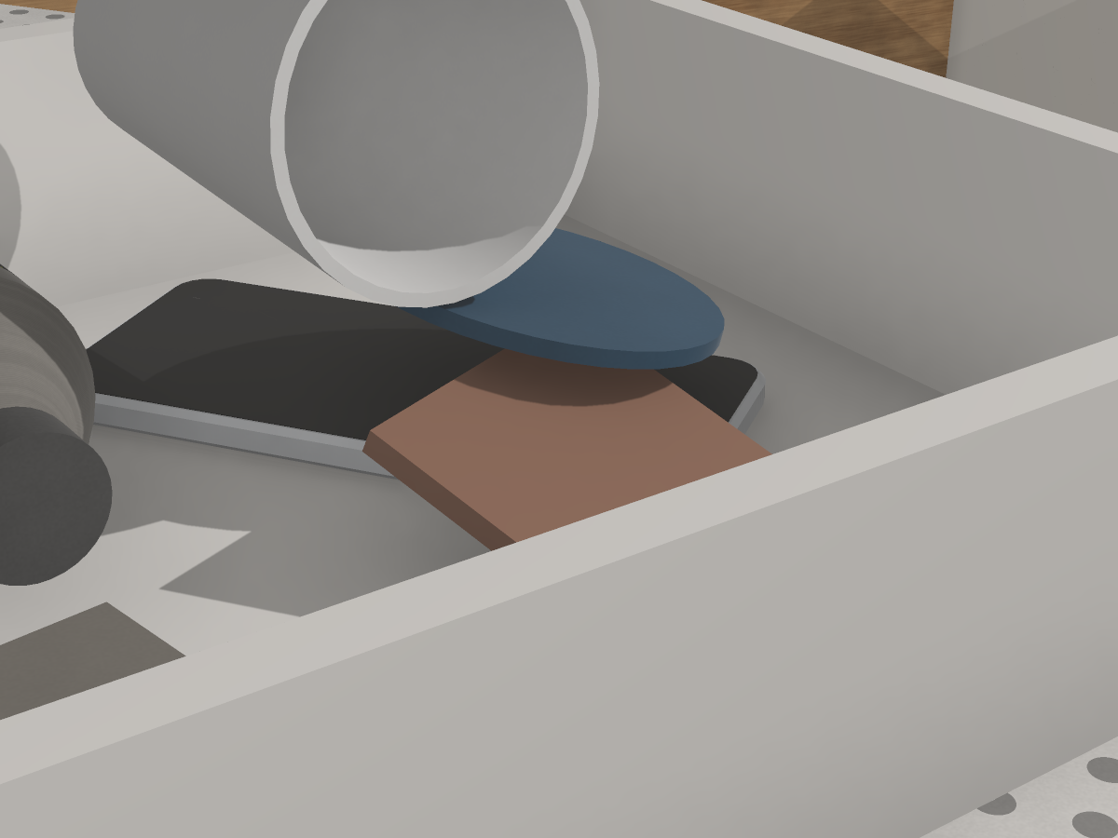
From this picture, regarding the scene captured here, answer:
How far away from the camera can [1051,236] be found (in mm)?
447

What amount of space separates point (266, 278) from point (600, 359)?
164 mm

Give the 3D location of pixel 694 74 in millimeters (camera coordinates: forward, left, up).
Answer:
(533, -36, 92)

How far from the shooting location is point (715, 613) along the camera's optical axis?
0.281m

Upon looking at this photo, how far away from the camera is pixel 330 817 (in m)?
0.250

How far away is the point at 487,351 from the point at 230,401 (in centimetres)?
6.5

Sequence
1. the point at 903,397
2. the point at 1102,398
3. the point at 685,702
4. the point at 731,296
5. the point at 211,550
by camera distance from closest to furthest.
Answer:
the point at 685,702 → the point at 1102,398 → the point at 211,550 → the point at 903,397 → the point at 731,296

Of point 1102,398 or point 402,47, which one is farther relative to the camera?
point 402,47

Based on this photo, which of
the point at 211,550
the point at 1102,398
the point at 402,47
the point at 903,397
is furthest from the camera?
the point at 903,397

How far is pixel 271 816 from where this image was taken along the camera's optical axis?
0.802 ft

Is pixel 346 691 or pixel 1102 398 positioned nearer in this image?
pixel 346 691

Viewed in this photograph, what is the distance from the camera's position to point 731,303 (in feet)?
1.761

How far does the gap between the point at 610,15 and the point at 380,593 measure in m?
0.330

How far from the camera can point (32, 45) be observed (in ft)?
1.628

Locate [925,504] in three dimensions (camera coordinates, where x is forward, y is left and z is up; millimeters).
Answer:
(302, -55, -13)

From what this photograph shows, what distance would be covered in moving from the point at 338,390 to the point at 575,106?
92 millimetres

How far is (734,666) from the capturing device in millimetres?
288

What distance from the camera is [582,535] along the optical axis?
0.890 ft

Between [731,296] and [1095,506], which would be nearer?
[1095,506]

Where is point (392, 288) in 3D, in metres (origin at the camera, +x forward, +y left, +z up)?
(0.401, 0.033, 0.026)

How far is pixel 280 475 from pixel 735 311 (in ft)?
0.480

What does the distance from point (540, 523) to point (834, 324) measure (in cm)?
15.4

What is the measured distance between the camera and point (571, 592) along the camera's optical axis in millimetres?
262
